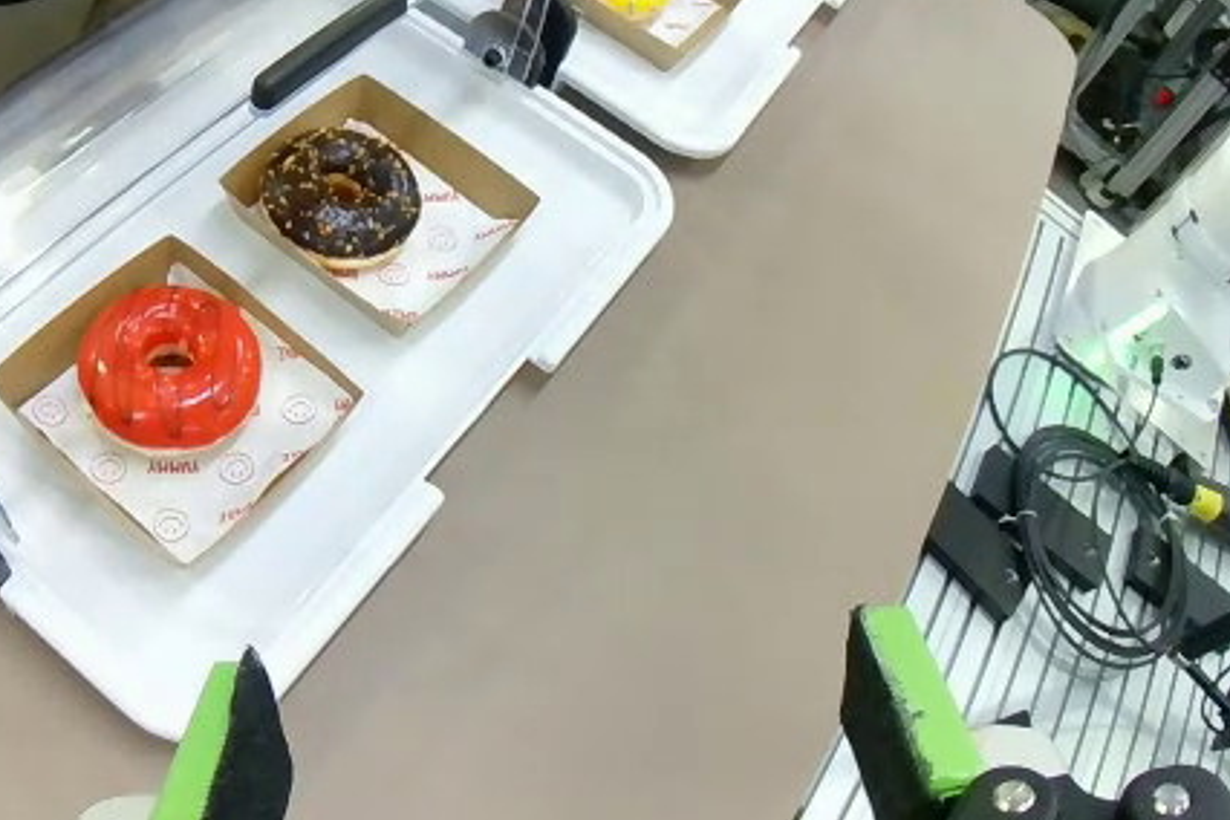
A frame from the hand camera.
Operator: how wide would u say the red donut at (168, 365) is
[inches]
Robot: roughly 3.6 inches
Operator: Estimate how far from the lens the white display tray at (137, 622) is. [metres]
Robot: It's 0.459 metres away.
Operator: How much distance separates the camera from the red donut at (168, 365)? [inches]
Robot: Approximately 20.2 inches.
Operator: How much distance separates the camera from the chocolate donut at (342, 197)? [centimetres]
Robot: I'd say 59.3 centimetres.
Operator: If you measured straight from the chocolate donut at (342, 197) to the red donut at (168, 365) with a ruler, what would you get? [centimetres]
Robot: They're about 14.7 centimetres apart.
